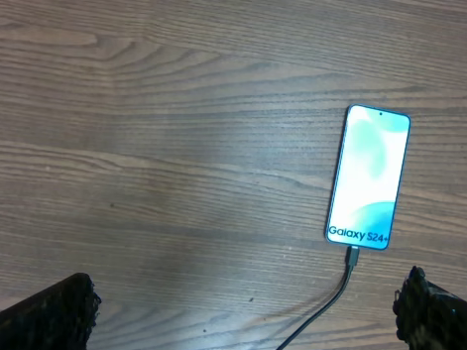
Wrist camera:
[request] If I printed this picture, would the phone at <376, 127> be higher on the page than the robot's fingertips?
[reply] Yes.
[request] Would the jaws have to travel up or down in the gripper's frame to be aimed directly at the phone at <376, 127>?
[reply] The gripper should go down.
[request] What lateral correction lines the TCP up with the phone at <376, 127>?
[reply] It comes to 14.0 centimeters right.
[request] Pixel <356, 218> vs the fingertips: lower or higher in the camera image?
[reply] Pixel <356, 218> is higher in the camera image.
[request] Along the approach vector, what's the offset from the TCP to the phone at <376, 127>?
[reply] Around 28.2 centimeters to go.
